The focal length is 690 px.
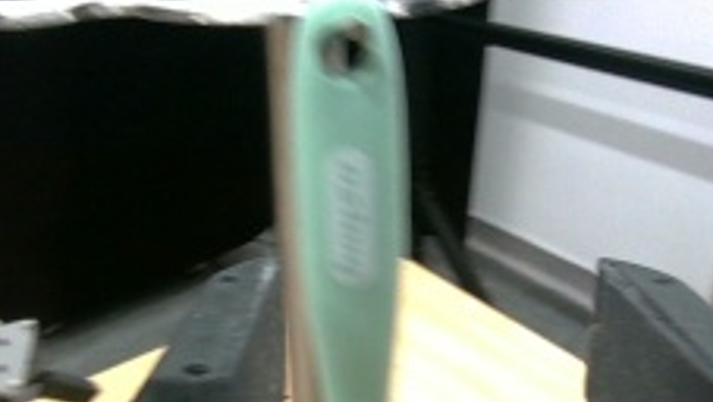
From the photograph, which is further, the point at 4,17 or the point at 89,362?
the point at 89,362

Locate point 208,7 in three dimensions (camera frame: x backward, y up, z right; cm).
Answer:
(-12.0, 3.2, -2.5)

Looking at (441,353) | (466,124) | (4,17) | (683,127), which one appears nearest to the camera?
(4,17)

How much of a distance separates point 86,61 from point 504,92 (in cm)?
100.7

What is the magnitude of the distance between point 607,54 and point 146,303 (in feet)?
4.08

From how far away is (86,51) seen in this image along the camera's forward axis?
141.5 centimetres

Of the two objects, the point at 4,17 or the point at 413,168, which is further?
the point at 413,168

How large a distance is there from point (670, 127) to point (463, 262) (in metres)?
0.55

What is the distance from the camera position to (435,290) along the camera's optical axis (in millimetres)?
735

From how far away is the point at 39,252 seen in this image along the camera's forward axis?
1.49 metres

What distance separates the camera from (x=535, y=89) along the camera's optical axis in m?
1.73

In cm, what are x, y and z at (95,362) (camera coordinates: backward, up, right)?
(-156.3, -37.5, -59.9)

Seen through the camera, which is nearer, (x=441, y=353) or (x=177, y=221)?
(x=441, y=353)

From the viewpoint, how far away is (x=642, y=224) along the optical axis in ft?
5.23

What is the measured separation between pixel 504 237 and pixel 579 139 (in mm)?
402

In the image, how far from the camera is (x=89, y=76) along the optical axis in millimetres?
1438

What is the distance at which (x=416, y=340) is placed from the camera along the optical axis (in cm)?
65.6

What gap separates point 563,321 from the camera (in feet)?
5.58

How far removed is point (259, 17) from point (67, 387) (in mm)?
455

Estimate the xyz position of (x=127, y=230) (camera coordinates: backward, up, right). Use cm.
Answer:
(-161.7, -7.3, -53.5)

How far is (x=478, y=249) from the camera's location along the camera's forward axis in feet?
6.65

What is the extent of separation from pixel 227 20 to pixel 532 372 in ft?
1.82

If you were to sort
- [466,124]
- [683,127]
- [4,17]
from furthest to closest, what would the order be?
[466,124], [683,127], [4,17]
